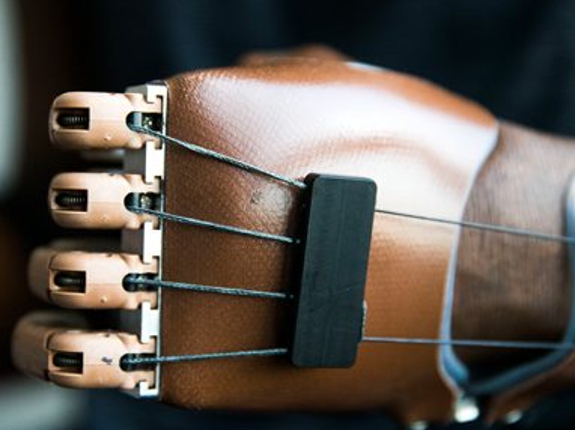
Question: Depth check: is the spot at pixel (554, 161) in front of the black tension cable near (214, 226) from the camera's point of view? Answer yes or no.
Answer: No.

Question: Give me the range from the camera to the spot at pixel (339, 373). Roughly is fine.
Answer: 0.35 m.

Question: Give the 3D distance separating the black tension cable near (214, 226) and the spot at pixel (360, 172). Roughly is fine.
Answer: 0.04 m.

